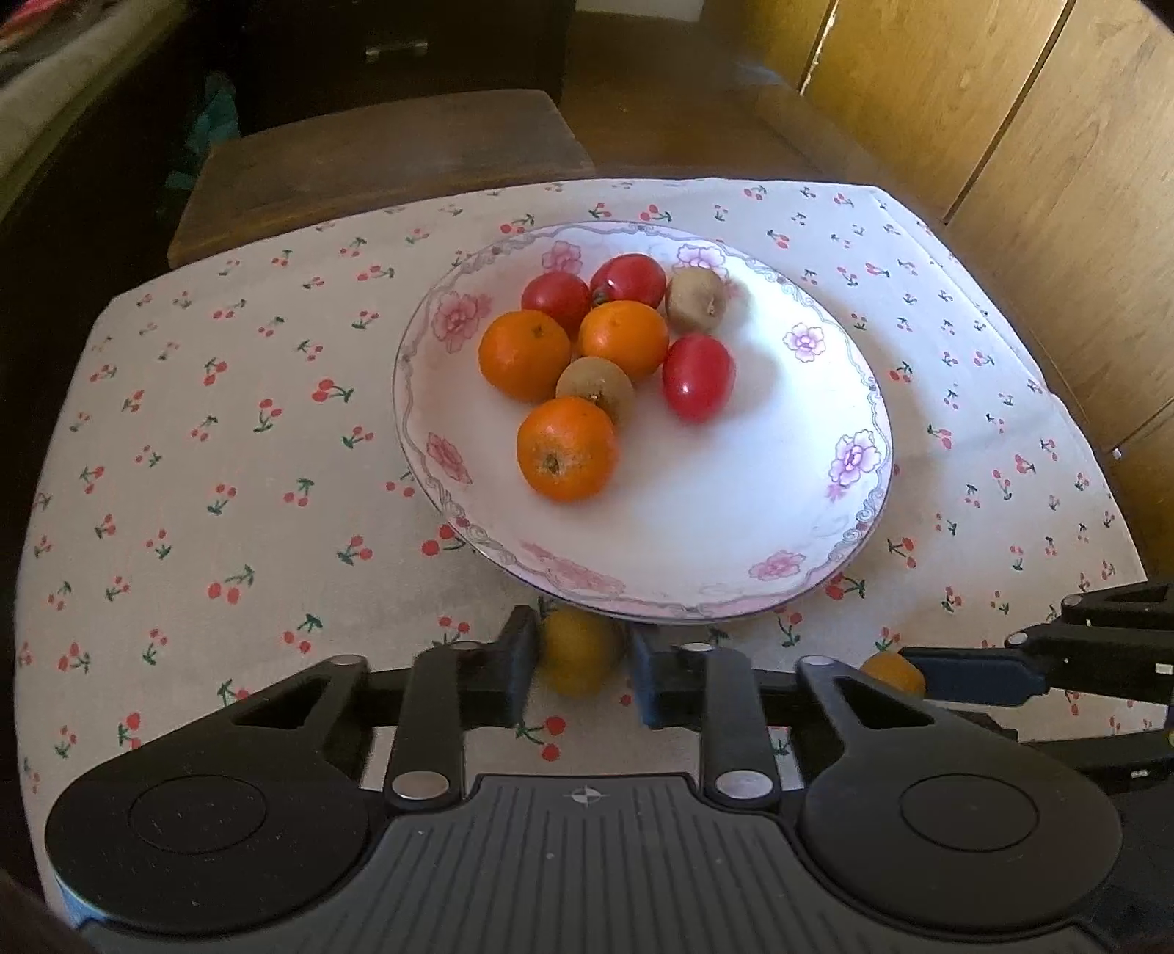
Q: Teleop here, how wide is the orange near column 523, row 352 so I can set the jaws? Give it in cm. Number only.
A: 3.2
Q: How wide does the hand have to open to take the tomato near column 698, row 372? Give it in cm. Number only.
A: 2.8
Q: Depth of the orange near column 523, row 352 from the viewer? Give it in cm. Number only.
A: 18.6
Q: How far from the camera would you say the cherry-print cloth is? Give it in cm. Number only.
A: 17.2
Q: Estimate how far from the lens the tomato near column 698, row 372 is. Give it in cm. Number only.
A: 19.7
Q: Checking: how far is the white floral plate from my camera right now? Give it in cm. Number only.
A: 19.4
